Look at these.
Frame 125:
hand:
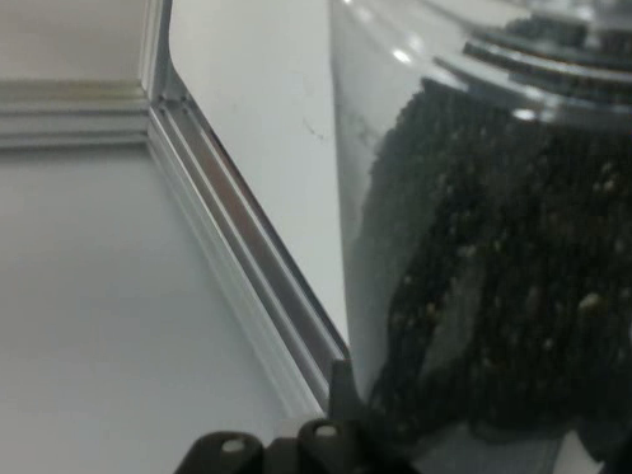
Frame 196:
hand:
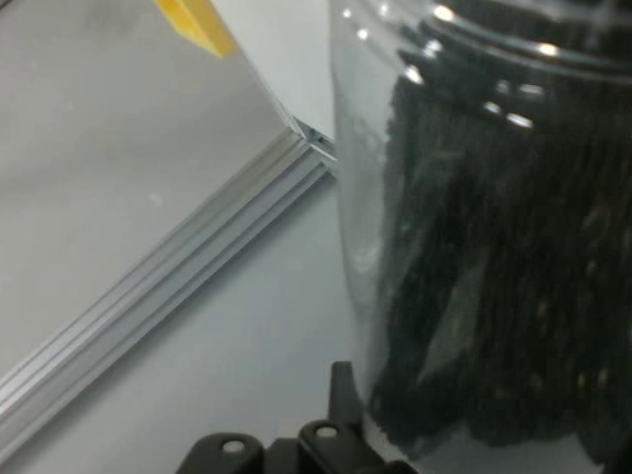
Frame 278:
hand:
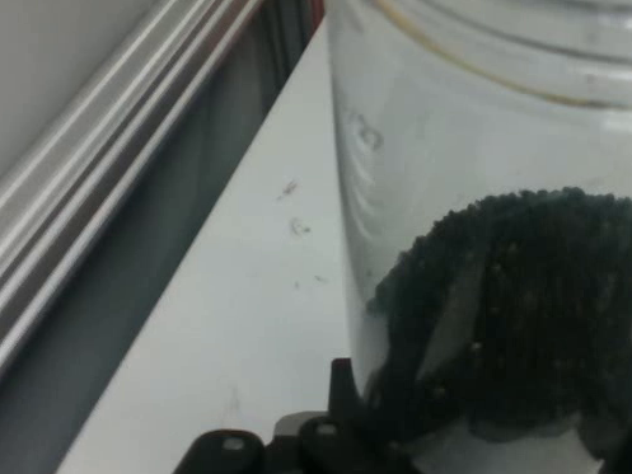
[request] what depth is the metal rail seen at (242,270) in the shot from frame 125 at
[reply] 805 mm or so.
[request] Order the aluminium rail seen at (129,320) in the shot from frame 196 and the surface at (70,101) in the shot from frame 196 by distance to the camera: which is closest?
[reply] The aluminium rail seen at (129,320) in the shot from frame 196 is nearer.
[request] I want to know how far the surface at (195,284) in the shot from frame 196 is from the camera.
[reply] It's about 1010 mm away.
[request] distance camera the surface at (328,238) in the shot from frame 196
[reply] About 975 mm.
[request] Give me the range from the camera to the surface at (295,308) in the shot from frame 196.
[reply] It's roughly 919 mm from the lens.
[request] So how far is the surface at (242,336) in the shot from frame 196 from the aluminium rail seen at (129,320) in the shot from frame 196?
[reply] They're about 159 mm apart.
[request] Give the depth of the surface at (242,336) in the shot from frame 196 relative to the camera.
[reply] Depth: 929 mm.
